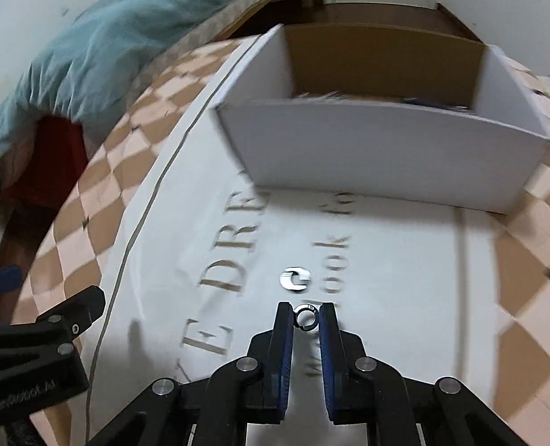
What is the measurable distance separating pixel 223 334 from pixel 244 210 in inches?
3.14

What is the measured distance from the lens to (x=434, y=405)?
54mm

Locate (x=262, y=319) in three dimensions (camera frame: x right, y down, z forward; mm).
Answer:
(-8, 51, 140)

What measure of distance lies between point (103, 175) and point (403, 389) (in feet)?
1.010

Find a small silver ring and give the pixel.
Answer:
(306, 318)

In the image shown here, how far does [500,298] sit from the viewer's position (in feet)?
0.361

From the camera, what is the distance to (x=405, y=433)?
0.044 m

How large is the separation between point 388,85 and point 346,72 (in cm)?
3.7

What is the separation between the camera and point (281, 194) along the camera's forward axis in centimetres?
17.9

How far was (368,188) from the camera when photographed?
6.23 inches

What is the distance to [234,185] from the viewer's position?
0.194 m

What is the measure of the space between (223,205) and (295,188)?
51mm

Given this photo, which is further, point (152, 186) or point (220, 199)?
point (152, 186)

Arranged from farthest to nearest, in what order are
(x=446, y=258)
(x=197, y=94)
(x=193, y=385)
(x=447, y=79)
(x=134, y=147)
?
(x=197, y=94) > (x=134, y=147) > (x=447, y=79) > (x=446, y=258) > (x=193, y=385)

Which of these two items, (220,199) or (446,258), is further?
(220,199)

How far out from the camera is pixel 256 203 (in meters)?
0.180

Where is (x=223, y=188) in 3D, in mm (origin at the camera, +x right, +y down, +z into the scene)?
(-37, -25, 194)

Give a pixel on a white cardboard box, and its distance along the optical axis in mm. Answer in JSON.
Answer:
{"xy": [387, 162], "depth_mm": 134}

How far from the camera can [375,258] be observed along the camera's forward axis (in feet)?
0.466
